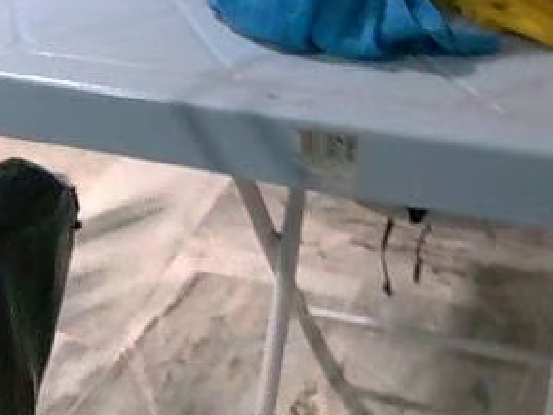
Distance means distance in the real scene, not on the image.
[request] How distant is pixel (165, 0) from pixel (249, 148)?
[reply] approximately 19.9 centimetres
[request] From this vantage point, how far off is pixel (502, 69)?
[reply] approximately 40.9 centimetres
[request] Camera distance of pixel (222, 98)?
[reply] approximately 38.8 centimetres
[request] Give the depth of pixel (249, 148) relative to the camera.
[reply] approximately 37.8 centimetres
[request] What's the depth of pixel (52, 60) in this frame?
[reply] approximately 43.7 centimetres
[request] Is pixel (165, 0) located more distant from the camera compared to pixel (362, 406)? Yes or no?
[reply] no
